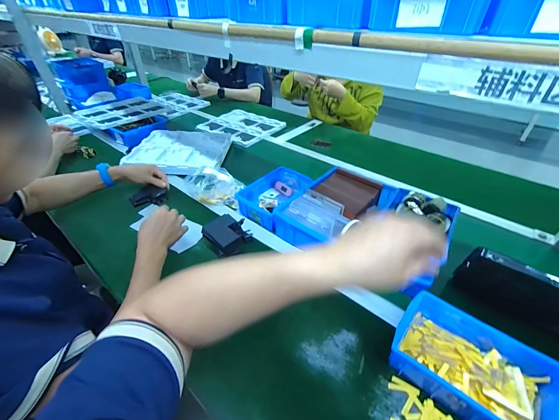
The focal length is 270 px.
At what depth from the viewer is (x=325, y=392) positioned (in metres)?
0.407

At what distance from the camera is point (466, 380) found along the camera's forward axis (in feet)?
1.287

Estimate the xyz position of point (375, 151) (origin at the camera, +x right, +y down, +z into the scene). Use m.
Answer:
(0.446, -0.273, 1.234)

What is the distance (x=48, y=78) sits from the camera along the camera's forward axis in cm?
141.3

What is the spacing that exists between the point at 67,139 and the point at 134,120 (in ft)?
0.963

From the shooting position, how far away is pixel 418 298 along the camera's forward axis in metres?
0.454

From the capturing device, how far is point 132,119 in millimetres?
1181

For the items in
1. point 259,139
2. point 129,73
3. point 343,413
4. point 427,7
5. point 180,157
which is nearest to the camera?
point 427,7

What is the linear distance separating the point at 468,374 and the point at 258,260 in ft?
1.267

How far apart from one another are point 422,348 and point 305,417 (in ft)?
0.698

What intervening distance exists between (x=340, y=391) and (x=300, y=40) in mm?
528

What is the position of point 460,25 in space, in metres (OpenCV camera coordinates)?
(0.196, -0.199, 0.288)

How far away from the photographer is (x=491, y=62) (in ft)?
0.876

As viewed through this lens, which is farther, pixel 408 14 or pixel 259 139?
pixel 259 139

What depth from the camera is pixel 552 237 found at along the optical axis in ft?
2.183

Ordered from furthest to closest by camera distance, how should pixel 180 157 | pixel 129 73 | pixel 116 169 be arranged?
pixel 129 73, pixel 180 157, pixel 116 169

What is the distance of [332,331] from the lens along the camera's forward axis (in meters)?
0.477

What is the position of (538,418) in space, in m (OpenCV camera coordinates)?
(0.352, 0.283, 0.361)

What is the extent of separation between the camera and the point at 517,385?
376 mm

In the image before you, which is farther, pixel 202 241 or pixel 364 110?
pixel 364 110

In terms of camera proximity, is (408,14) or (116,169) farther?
(116,169)

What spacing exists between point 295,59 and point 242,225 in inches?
14.71

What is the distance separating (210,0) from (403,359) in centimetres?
76.9
